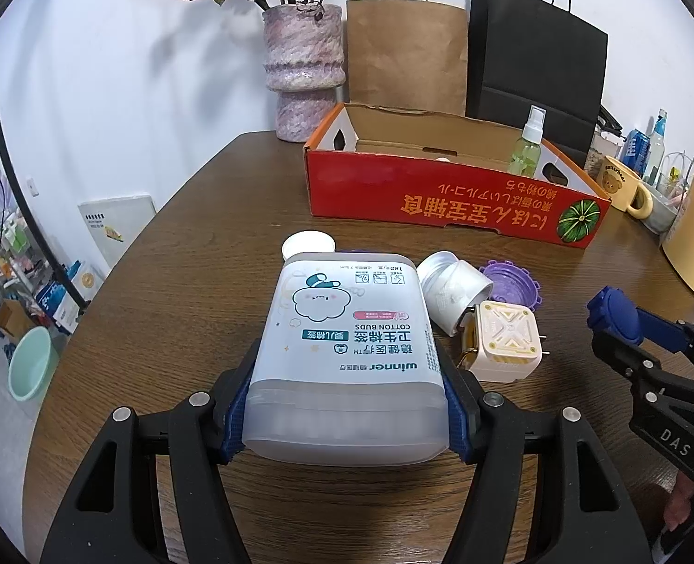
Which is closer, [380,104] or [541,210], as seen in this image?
[541,210]

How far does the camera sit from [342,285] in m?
0.11

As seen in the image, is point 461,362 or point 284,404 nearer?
point 284,404

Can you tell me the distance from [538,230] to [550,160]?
166 mm

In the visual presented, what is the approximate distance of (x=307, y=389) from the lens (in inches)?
3.09

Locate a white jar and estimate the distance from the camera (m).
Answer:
(455,289), 0.155 m

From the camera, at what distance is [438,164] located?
0.21 metres

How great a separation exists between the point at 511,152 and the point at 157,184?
0.81 metres

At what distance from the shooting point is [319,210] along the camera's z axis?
26.5 cm

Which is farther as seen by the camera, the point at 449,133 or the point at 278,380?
the point at 449,133

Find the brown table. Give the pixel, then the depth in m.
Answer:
(199, 275), 0.216 m

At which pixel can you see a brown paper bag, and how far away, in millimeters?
[403, 53], 340 millimeters

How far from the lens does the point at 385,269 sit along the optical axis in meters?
0.11

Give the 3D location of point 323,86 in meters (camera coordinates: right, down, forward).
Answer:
(-0.035, -0.287, 0.350)

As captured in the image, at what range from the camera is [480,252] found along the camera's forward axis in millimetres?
239

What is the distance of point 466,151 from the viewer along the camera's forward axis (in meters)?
0.40

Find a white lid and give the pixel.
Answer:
(308, 242)

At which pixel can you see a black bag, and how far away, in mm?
[537,57], 265 mm

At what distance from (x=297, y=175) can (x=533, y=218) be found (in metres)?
0.28

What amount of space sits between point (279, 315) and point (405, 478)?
0.10m

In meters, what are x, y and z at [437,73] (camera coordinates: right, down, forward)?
(0.147, -0.332, 0.352)

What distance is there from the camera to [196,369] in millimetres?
158

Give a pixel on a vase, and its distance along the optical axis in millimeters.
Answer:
(301, 66), 320 millimeters
